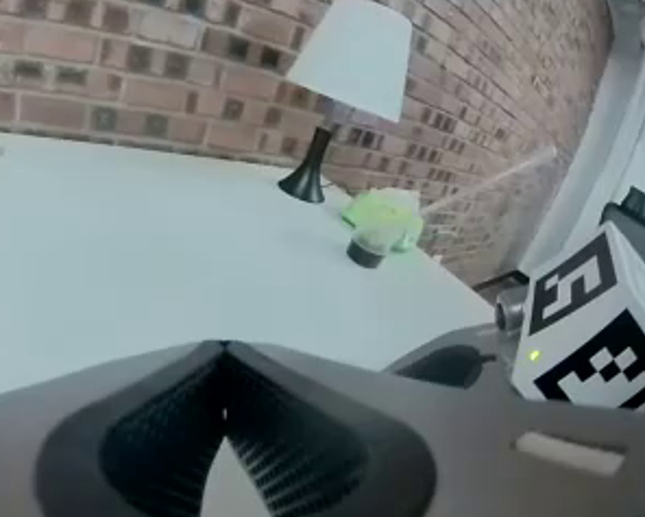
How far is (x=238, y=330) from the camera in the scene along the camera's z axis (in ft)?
0.953

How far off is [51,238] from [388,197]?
0.524 meters

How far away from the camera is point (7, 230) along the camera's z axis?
22.5 centimetres

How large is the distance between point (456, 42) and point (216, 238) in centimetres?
98.1

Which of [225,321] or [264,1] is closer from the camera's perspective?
[225,321]

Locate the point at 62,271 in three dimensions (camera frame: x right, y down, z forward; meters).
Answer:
(-0.224, 0.023, 0.233)

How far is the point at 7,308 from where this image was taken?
178mm

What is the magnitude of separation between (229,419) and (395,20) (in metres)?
0.558

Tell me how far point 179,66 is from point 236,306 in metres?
0.445

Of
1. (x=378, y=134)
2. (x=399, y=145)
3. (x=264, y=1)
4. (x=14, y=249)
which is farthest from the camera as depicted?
(x=399, y=145)

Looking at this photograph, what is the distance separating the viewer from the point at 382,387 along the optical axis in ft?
0.279

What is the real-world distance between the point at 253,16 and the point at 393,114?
317 millimetres

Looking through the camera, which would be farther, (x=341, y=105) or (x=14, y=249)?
(x=341, y=105)

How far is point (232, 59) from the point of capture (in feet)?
1.719

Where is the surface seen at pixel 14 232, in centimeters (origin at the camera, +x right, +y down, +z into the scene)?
(-29.2, -1.0, 22.9)

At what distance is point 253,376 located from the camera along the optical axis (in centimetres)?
9.4

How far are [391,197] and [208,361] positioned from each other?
53.9cm

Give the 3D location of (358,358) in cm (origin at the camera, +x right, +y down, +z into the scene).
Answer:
(3.6, 9.6, 33.1)

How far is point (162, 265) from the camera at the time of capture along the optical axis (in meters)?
0.308

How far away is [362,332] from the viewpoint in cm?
36.7

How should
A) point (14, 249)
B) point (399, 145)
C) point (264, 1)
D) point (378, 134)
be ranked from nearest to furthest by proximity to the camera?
point (14, 249) → point (264, 1) → point (378, 134) → point (399, 145)

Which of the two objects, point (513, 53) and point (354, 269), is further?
point (513, 53)

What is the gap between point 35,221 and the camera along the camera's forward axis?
0.835ft
